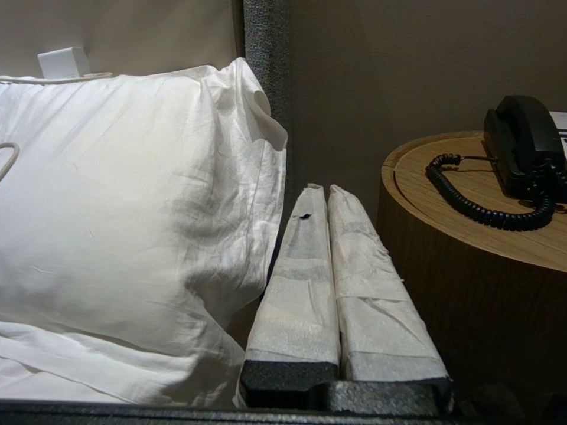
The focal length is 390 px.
(1) For this image, determine the depth of the bench located at [501, 283]. (in millimetres)
Solution: 367 mm
(2) What distance is pixel [396, 195] from the camera at (millimetres)?
Solution: 476 mm
(3) Answer this for the image: pixel [257, 250] closer to the camera than the pillow located at [88, 195]?
Solution: no
(4) What's the spatial distance between the pillow located at [88, 195] and pixel [321, 165] (millimetres)?
Solution: 545 mm
(5) What's the camera's distance to the handset located at [522, 139] (millimetres)?
Solution: 471 mm
(6) From the camera's viewpoint, is pixel [321, 165] closer in than pixel [458, 182]?
Solution: no
